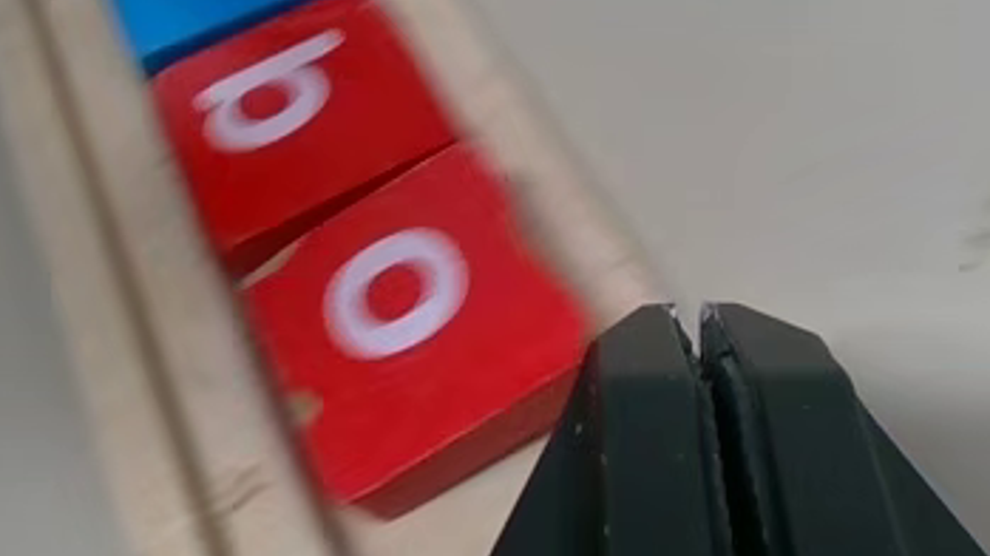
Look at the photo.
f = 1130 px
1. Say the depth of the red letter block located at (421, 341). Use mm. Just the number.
116
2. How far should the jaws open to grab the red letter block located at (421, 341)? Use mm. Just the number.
29
